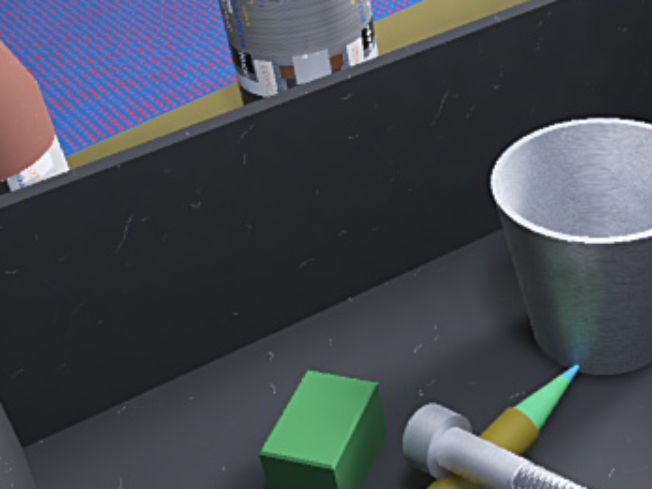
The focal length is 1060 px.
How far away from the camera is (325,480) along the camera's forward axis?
40.5cm

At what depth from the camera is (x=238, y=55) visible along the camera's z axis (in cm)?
61.7

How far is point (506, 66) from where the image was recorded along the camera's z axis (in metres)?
0.493

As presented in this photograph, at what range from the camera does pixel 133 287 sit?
0.463 m

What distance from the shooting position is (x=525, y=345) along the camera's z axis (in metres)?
0.476

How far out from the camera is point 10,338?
0.449 m
